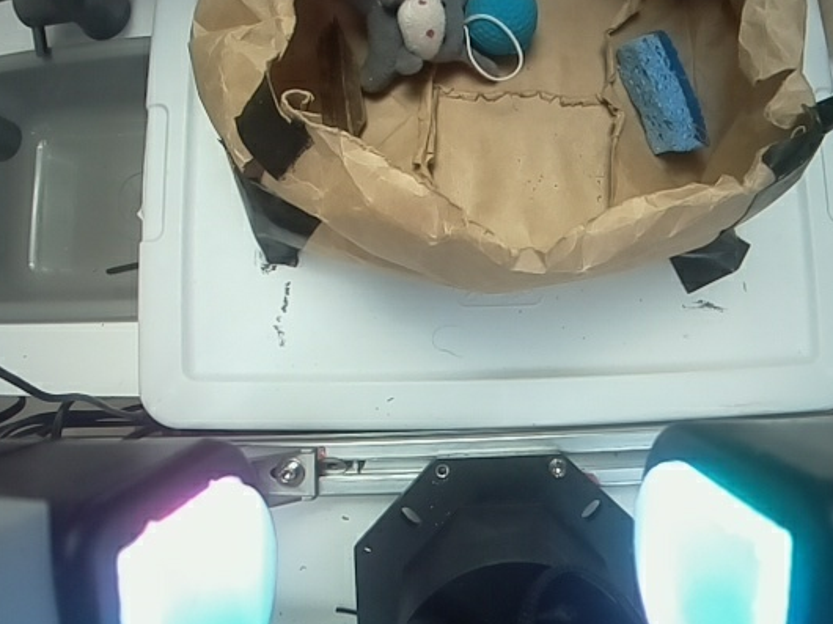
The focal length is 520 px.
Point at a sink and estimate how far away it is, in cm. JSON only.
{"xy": [47, 187], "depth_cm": 35.0}
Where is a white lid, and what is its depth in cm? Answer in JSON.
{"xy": [505, 346], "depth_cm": 28.9}
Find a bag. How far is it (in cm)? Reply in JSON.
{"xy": [425, 225], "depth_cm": 16.8}
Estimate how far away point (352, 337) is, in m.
0.292
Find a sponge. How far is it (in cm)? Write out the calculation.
Pixel: (660, 93)
Opposite edges: (637, 38), (685, 151)
Span in the image = √((685 − 637)² + (151 − 38)²) = 123 px
Actual span ≈ 6.7 cm
Distance = focal length × actual span ÷ span in the image = 520 × 6.7 ÷ 123 = 28.3 cm
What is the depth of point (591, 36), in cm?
30.1
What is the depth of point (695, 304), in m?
0.289
